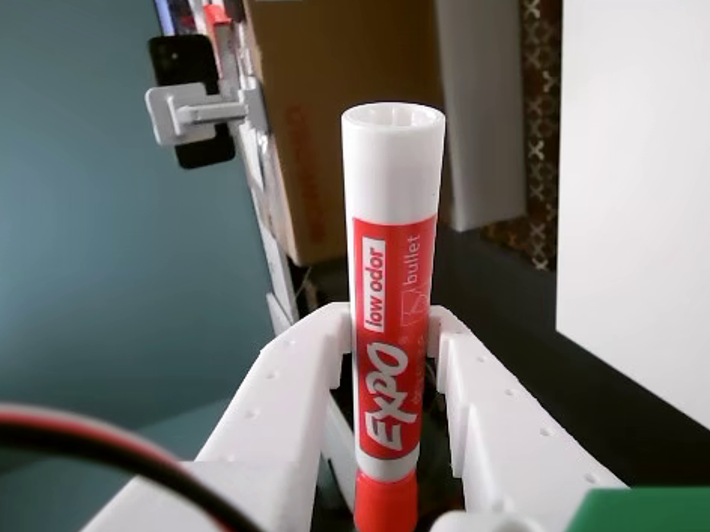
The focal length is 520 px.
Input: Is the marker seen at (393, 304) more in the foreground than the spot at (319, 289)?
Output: yes
